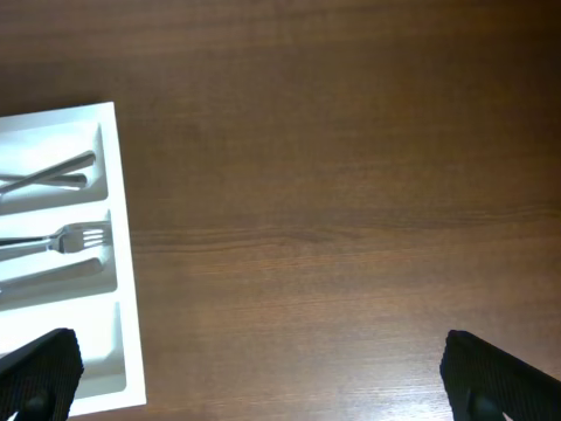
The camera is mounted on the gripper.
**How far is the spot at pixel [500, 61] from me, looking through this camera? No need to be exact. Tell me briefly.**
Roughly 56 centimetres from the viewpoint.

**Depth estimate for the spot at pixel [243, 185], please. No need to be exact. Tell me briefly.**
Depth: 48 centimetres.

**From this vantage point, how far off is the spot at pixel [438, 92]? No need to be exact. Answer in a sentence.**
It's 54 centimetres away.

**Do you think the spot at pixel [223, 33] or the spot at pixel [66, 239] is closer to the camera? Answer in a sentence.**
The spot at pixel [66, 239] is the nearer one.

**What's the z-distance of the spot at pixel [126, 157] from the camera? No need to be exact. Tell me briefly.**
47 centimetres.

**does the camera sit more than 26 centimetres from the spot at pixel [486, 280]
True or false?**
true

